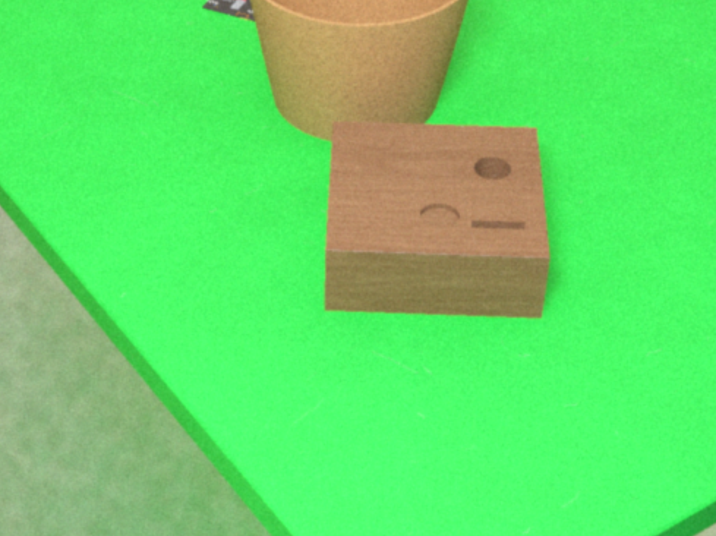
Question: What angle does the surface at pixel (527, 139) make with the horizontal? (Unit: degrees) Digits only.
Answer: 0

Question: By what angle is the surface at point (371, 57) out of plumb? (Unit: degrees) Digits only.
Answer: 9

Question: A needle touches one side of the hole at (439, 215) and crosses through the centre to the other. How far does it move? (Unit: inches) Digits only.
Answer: 1.1

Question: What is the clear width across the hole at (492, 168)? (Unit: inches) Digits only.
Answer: 1.1

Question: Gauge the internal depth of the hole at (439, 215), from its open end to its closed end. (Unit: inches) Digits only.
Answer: 0.2

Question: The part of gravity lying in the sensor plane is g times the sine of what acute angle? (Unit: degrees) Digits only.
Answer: 49

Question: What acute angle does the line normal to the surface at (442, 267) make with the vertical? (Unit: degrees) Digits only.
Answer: 90

